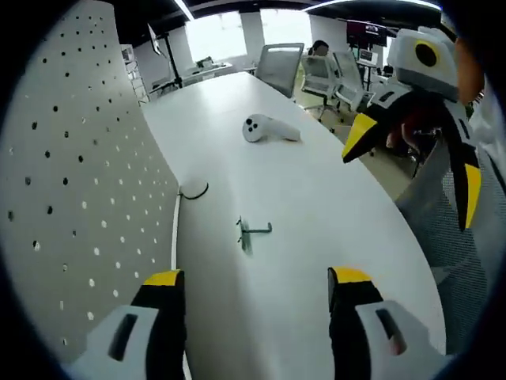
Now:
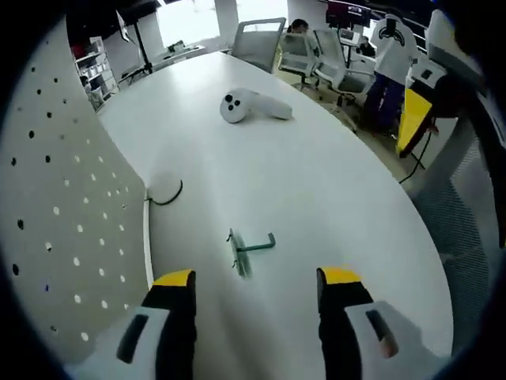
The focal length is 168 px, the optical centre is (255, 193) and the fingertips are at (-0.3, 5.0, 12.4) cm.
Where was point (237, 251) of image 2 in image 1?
[243, 232]
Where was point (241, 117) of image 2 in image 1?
[258, 138]
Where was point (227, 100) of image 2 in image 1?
[247, 123]
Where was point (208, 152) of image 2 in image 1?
[230, 163]
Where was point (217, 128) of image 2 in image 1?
[239, 145]
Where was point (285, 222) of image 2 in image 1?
[286, 219]
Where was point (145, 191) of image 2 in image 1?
[178, 188]
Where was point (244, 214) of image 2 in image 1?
[254, 208]
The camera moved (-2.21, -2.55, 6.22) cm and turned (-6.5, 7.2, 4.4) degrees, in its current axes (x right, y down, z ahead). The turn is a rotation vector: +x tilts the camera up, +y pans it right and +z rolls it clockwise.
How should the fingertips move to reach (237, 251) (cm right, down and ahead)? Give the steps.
Same point in image 1: (243, 232)
Lens distortion: small
Corrected for the turn = (243, 232) rotated by (6.5, -7.2, -4.4) degrees = (224, 214)
Parallax in y = 214 − 251 = -37 px
Pixels from centre = 214 − 193 = 21 px
Depth = (focal length × move down − pixels from centre × move ahead) ÷ parallax = (168 × (-2.55) − 21 × 6.22) ÷ (-37) = (-428.4 − 130.62) ÷ (-37) = -559.02 ÷ (-37) = 15.1 cm
Right of the camera ≈ -1.7 cm
Down from the camera ≈ 5.4 cm
From the fingertips = (right, down, depth) − fingertips = (-1.7, 5.4, 15.1) − (-0.3, 5.0, 12.4) = (-1.4, 0.4, 2.7) cm
Between the fingers? no
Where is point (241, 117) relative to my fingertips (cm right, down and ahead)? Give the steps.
Same point in image 1: (258, 138)
Lens distortion: too large to triangulate
Depth ≈ 27.3 cm
Right of the camera ≈ -2.5 cm
Down from the camera ≈ -13.3 cm
From the fingertips = (right, down, depth) − fingertips = (-2.5, -13.3, 27.3) − (-0.3, 5.0, 12.4) = (-2.2, -18.3, 14.9) cm
Between the fingers? no
